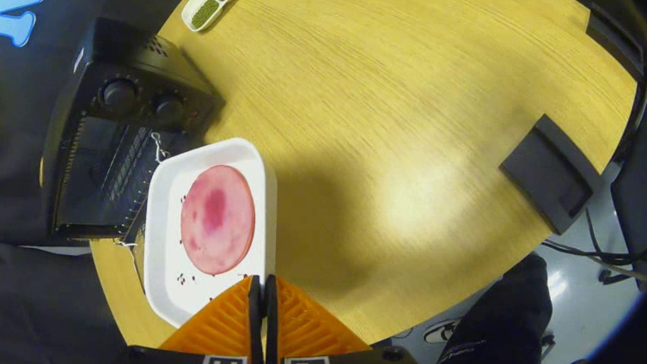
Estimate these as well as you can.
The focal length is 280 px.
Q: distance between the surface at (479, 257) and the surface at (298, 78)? 27.3 cm
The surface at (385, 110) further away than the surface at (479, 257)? yes
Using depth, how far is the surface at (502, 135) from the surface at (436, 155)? 5.9 cm
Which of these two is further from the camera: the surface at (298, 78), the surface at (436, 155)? the surface at (298, 78)
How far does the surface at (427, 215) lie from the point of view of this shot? 20.3 cm
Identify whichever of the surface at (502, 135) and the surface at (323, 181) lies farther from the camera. the surface at (323, 181)
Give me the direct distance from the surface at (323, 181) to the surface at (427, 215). 10.3 cm
